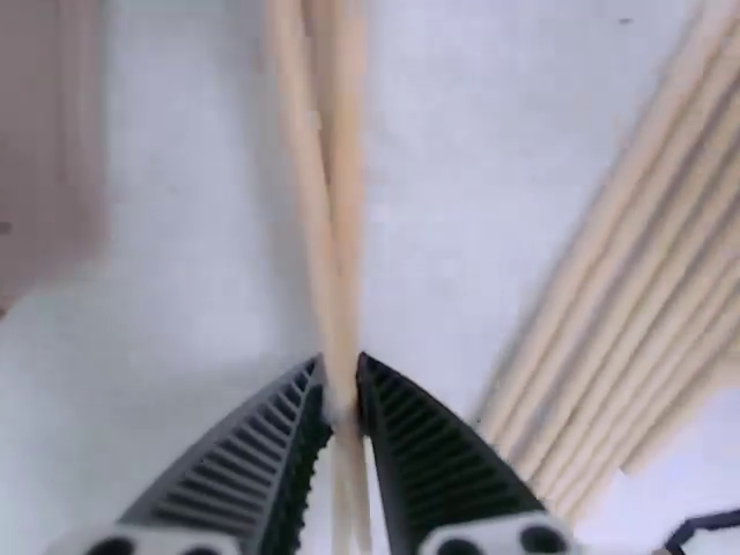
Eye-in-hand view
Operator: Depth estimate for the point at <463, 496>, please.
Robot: 3.5 inches
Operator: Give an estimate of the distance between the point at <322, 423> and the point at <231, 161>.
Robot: 2.4 inches
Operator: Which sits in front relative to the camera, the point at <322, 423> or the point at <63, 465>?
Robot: The point at <322, 423>
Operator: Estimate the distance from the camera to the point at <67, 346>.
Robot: 5.5 inches
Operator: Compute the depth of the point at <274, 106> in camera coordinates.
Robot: 4.3 inches
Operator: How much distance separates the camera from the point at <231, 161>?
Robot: 4.6 inches
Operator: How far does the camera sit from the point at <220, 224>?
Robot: 4.9 inches
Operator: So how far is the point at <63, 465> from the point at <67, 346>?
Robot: 2.0 inches
